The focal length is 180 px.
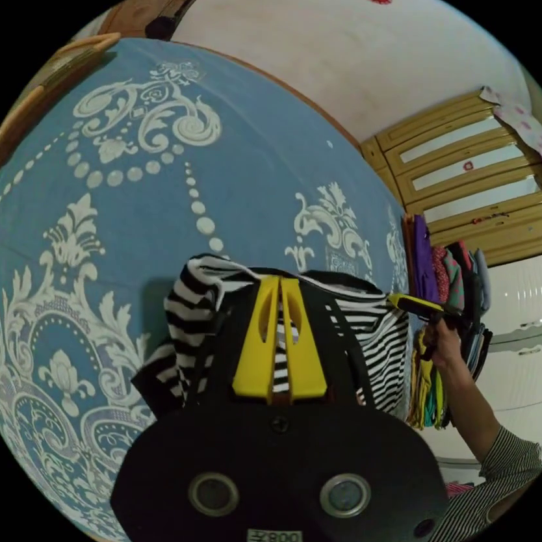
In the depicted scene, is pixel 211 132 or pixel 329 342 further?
pixel 211 132

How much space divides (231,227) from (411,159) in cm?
229.1

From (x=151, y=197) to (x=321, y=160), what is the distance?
0.354 metres

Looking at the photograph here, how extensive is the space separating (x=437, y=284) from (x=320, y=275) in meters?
1.035

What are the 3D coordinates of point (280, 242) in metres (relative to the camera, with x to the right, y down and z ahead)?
(0.013, -0.040, 0.250)

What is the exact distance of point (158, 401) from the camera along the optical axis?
113mm

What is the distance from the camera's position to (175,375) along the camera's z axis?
0.127 m

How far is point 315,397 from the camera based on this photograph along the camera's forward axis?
5.7 centimetres

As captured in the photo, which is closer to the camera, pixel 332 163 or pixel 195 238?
pixel 195 238

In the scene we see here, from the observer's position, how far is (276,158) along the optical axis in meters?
0.278

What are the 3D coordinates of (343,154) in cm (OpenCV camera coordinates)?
(20.2, -33.9, 44.5)

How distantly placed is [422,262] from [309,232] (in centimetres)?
66.4

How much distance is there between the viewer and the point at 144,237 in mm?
153

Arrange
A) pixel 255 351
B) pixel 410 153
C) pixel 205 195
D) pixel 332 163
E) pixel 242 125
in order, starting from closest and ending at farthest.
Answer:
pixel 255 351, pixel 205 195, pixel 242 125, pixel 332 163, pixel 410 153

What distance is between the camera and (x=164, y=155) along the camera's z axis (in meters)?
0.174

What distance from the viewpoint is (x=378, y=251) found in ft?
1.490

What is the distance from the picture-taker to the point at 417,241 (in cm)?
61.3

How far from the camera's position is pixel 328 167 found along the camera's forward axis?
1.229 feet

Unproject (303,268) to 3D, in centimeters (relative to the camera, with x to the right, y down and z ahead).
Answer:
(4.7, -0.5, 26.6)

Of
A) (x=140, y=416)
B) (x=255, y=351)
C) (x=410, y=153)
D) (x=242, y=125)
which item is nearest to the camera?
(x=255, y=351)

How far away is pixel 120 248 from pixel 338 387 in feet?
0.646

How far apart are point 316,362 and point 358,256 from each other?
0.362m

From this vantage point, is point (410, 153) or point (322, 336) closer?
point (322, 336)
